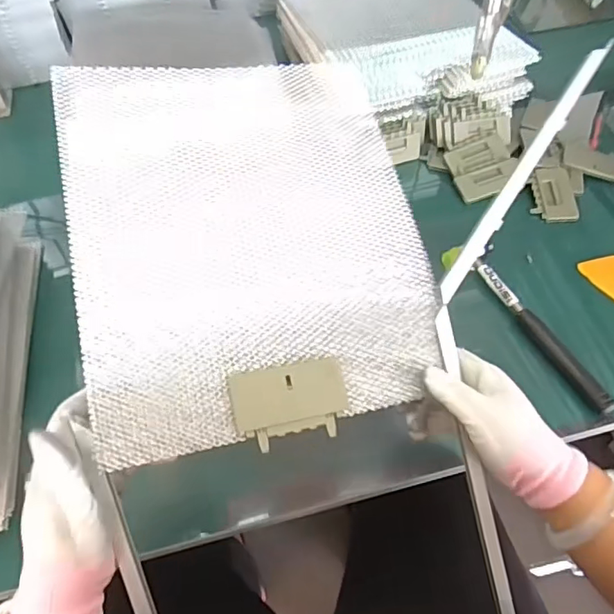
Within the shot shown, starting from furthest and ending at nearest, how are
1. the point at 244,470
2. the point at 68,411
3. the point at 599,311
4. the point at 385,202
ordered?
the point at 599,311
the point at 244,470
the point at 385,202
the point at 68,411

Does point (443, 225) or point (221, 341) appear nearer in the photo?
point (221, 341)

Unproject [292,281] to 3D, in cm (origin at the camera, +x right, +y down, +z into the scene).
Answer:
(-1.2, -2.0, 42.0)

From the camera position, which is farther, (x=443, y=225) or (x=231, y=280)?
(x=443, y=225)

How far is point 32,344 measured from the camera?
0.592 meters

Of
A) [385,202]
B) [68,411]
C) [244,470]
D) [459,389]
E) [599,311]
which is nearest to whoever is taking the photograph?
[68,411]

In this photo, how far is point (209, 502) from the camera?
0.713 meters

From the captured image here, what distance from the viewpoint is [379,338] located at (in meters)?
0.418

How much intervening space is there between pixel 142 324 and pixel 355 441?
0.415 meters

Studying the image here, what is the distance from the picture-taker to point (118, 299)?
38.3 cm

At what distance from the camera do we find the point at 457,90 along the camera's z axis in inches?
30.21

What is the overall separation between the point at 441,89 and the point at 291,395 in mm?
583

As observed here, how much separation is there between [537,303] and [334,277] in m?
0.680

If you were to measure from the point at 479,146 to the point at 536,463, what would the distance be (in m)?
0.493

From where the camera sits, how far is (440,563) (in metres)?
0.637

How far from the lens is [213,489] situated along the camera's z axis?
72.0 centimetres

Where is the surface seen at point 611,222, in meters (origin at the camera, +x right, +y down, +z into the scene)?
(0.455, -0.127, 0.790)

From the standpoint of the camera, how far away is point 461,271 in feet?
1.409

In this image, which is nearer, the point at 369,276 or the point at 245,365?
the point at 245,365

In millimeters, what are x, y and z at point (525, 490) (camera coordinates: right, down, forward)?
(166, 139, 401)

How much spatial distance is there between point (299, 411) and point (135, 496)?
406mm

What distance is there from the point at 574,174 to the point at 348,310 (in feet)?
1.596

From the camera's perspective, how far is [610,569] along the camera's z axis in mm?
388
